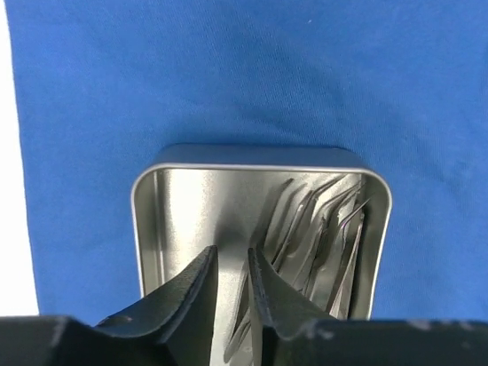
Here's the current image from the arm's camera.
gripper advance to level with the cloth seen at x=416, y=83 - 3.7 centimeters.
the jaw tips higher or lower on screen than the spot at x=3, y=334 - Higher.
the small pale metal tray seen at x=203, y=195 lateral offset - Left: 1.3 centimeters.
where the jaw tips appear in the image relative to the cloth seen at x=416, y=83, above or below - Below.
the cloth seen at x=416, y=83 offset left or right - Right: 6.8 centimeters.
